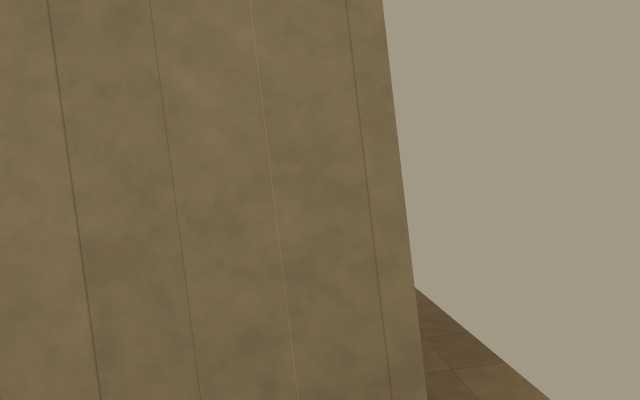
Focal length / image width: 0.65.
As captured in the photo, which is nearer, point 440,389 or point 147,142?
point 147,142

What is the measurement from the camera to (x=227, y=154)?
131.1 centimetres

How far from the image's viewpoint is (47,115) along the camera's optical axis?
4.206ft

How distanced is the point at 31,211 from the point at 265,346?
2.713ft

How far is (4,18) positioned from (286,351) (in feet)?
4.36

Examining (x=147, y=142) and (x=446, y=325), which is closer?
(x=147, y=142)

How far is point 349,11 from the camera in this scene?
132.1cm

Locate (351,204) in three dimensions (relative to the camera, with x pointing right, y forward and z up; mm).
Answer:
(100, 1334, -14)

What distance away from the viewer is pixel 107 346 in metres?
1.31

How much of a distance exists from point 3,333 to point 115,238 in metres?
0.44

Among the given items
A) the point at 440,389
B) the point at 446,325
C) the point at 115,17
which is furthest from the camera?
the point at 446,325

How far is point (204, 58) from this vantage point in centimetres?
130.1

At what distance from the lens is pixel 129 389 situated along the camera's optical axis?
51.66 inches

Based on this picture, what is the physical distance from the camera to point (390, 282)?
1.35 meters

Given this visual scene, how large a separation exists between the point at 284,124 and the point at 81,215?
0.68 metres

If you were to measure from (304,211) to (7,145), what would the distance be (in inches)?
36.26

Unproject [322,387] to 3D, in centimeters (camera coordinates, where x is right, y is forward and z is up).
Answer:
(0.8, 134.2, -59.6)

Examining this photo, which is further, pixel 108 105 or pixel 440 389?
pixel 440 389

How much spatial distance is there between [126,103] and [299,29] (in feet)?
1.90

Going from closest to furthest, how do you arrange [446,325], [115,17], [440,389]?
[115,17], [440,389], [446,325]

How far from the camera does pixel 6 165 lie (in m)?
1.28

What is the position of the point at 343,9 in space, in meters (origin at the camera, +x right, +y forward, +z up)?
(0.073, 1.320, 0.595)

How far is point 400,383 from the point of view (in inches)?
53.33
